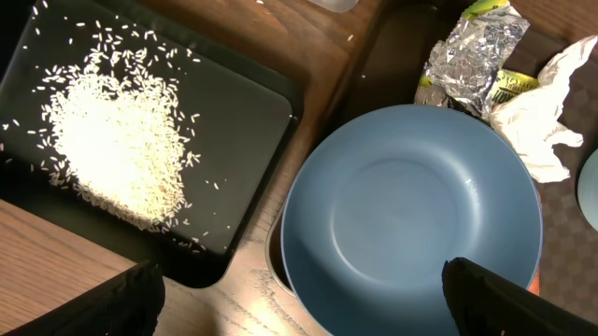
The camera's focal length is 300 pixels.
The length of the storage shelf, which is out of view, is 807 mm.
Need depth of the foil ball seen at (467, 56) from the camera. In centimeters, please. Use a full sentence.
From where the picture was taken, the foil ball seen at (467, 56) is about 23.7 cm away.
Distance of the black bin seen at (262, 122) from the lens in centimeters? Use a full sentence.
The camera depth at the black bin seen at (262, 122) is 27.5 cm.
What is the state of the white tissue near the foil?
Crumpled
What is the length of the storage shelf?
The storage shelf is 807 mm long.
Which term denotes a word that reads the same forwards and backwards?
A palindrome
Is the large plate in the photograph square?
No, it is round.
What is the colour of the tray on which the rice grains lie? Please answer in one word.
Black
